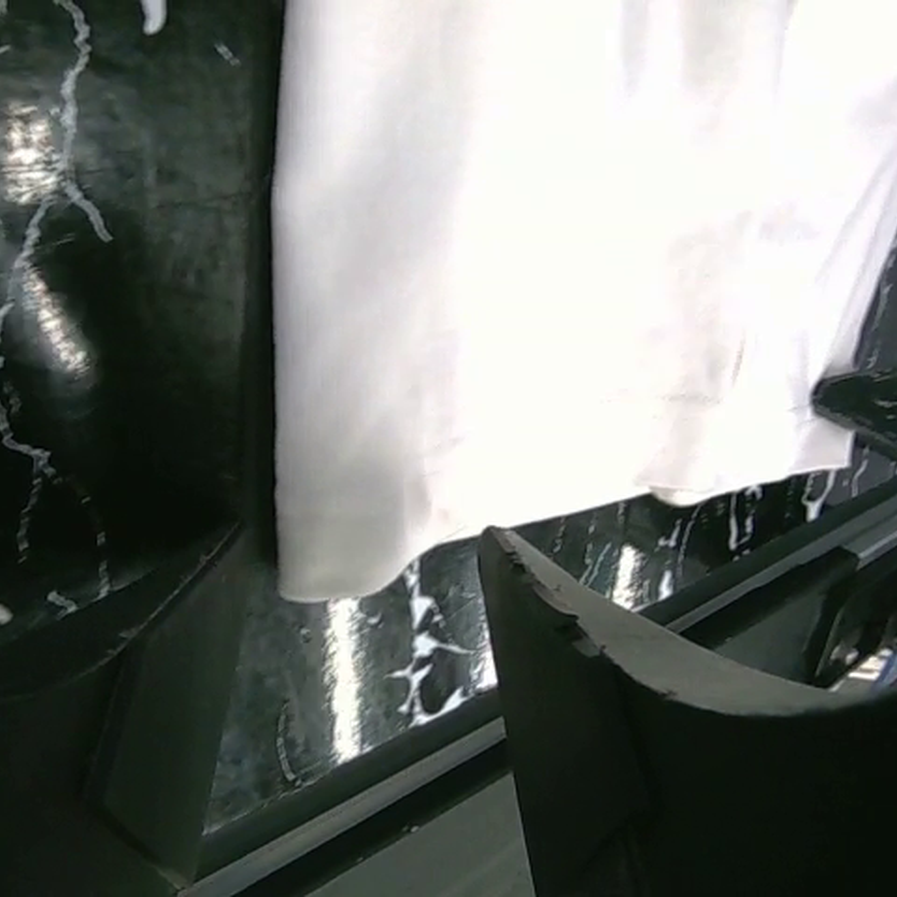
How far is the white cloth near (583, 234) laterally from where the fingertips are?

5.1 cm to the right

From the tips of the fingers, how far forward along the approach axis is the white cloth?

6.5 cm

